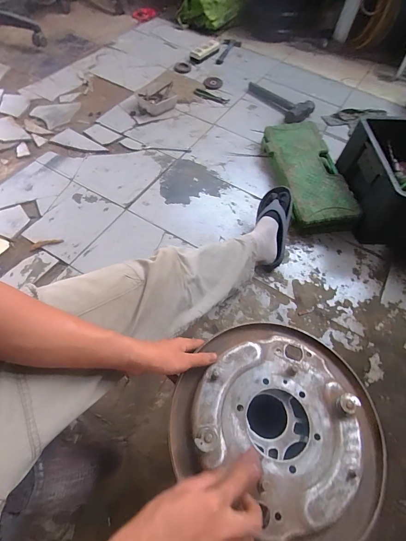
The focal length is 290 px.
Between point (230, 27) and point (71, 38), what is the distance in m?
0.861

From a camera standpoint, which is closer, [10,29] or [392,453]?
[392,453]

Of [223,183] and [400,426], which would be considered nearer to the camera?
[400,426]

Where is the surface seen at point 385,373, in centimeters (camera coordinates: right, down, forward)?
(45.6, 25.6, 73.1)

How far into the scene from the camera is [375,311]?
2.677 feet

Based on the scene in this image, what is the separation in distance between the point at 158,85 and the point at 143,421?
4.248 ft

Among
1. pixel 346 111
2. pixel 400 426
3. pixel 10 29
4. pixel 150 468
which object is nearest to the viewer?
pixel 150 468

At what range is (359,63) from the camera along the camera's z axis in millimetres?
1474

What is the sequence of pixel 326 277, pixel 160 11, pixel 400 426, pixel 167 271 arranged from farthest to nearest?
pixel 160 11 > pixel 326 277 > pixel 400 426 > pixel 167 271

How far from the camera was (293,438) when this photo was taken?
42.5cm

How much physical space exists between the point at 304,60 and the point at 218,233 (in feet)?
3.911

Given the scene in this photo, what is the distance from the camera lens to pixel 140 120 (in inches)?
47.23

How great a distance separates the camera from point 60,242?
868mm

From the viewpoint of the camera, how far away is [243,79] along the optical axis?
139.2cm

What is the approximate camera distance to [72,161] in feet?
3.437

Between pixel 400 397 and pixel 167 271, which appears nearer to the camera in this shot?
pixel 167 271

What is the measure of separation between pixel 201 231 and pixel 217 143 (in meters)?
0.449

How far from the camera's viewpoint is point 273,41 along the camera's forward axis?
5.249 feet

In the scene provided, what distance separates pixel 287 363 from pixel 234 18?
182.9 centimetres

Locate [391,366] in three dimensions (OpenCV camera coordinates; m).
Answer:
(0.475, 0.242, 0.738)

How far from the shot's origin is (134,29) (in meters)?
1.595

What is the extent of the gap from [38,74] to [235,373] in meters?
1.605

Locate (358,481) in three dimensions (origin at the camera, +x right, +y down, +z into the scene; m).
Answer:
(0.203, 0.276, 0.384)
